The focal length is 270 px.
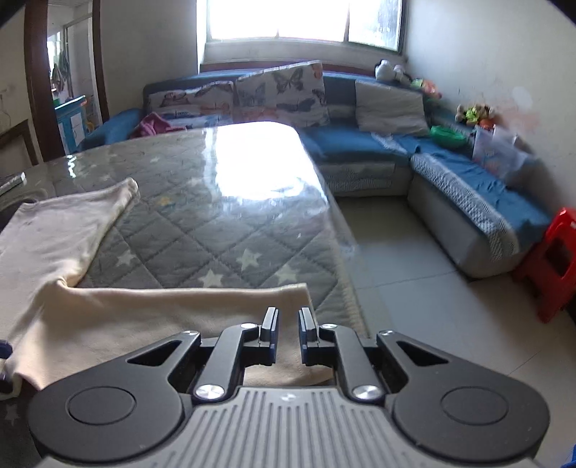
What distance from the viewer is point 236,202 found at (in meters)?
0.307

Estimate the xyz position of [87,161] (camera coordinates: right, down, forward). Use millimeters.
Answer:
(-451, -197, 448)

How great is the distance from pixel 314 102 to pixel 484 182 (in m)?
1.223

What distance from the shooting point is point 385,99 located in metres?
1.694

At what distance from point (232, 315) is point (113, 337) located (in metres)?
0.102

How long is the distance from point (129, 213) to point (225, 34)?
268.0 centimetres

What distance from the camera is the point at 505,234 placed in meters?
0.870

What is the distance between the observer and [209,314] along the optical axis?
17.2 cm

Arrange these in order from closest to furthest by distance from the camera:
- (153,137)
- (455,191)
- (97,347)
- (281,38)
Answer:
(97,347) → (153,137) → (455,191) → (281,38)

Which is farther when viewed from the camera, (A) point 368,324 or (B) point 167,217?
(B) point 167,217

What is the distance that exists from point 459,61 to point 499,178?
1.204 metres

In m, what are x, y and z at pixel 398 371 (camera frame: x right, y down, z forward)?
(0.032, 0.035, 0.066)

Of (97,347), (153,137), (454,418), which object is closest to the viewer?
(454,418)

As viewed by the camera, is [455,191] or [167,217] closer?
[167,217]

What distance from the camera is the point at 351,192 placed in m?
1.512

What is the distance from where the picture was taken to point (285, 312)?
0.161 meters

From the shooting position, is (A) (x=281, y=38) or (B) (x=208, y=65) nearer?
(B) (x=208, y=65)

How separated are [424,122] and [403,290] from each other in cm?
141.8

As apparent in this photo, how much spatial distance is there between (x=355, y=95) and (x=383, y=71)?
0.401 metres

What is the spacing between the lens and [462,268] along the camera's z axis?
1131mm

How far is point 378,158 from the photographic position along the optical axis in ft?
4.588

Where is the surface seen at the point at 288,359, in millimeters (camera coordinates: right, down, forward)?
(0, 66, 151)

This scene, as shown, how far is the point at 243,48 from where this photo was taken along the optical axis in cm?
196.1
